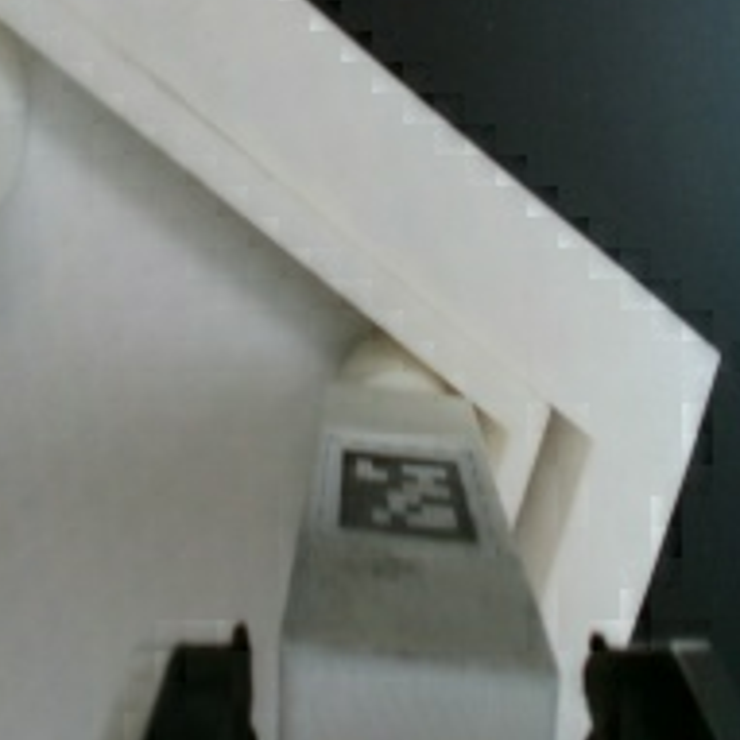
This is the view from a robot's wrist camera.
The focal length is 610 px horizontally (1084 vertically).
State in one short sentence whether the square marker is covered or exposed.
The marker is exposed, with its pattern in view.

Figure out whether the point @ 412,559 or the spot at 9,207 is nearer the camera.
The point @ 412,559.

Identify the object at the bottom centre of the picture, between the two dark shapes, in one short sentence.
It is a pale, blocky piece with a square black-and-white marker on it.

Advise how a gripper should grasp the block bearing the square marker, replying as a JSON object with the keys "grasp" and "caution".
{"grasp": "Close the two jaws on the block's left and right sides.", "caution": "Avoid bumping the white frame beside it or covering the marker."}

